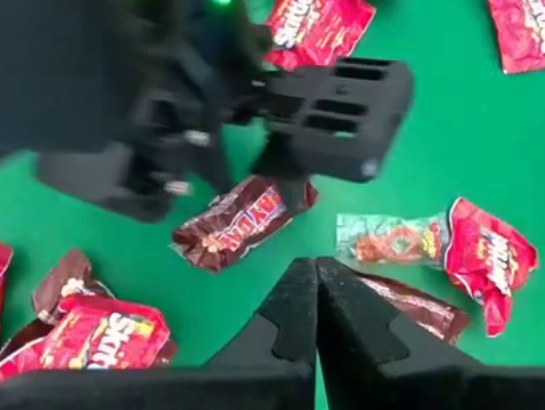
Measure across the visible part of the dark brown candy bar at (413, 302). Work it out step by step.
Actual span ≈ 7.2 cm
Endpoints: (360, 272), (462, 330)
Span in the image = √((462 − 360)² + (330 − 272)²) = 117 px
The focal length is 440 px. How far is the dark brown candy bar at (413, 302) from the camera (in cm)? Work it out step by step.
Depth = focal length × actual span / span in the image = 440 × 7.2 / 117 = 27.1 cm
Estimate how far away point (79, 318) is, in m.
0.236
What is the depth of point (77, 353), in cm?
23.4
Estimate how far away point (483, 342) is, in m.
0.283
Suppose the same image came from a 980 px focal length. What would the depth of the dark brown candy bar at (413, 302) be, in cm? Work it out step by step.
Depth = focal length × actual span / span in the image = 980 × 7.2 / 117 = 60.3 cm
